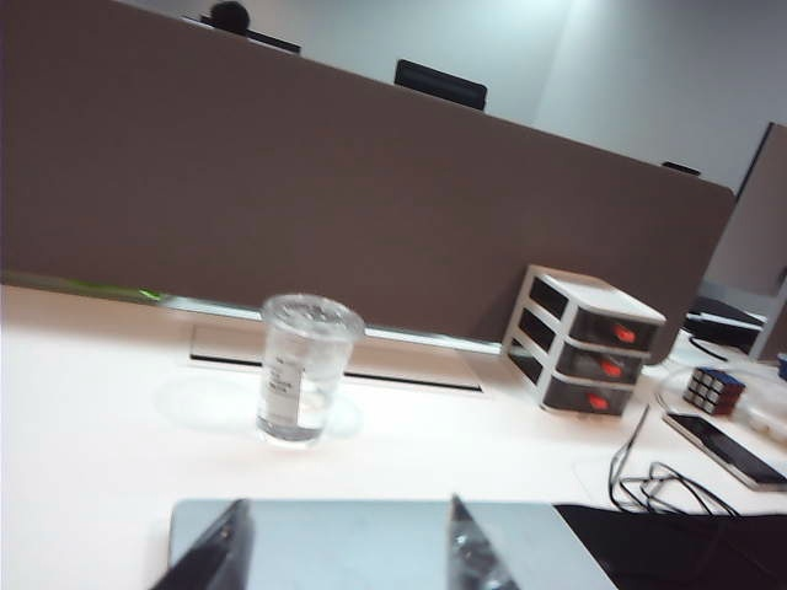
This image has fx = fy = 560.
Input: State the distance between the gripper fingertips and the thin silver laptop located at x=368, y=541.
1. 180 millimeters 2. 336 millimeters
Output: 2
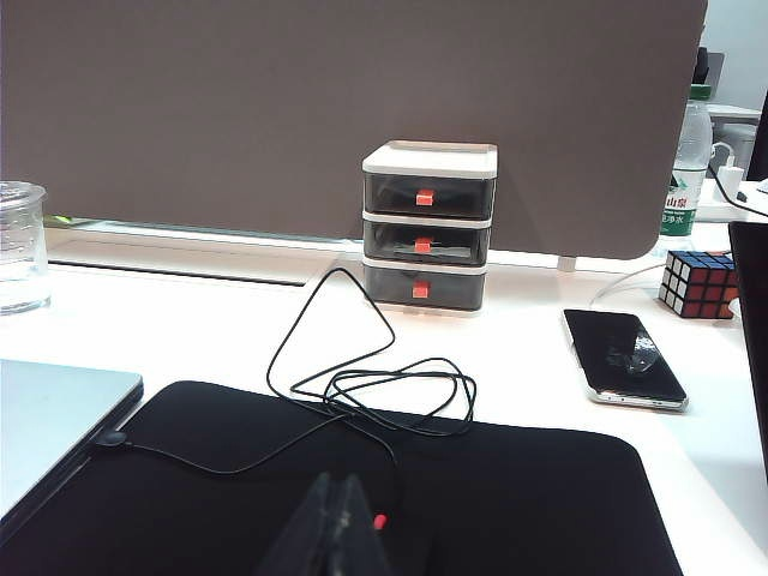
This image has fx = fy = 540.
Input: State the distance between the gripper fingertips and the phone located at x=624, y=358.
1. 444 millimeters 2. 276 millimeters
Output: 1
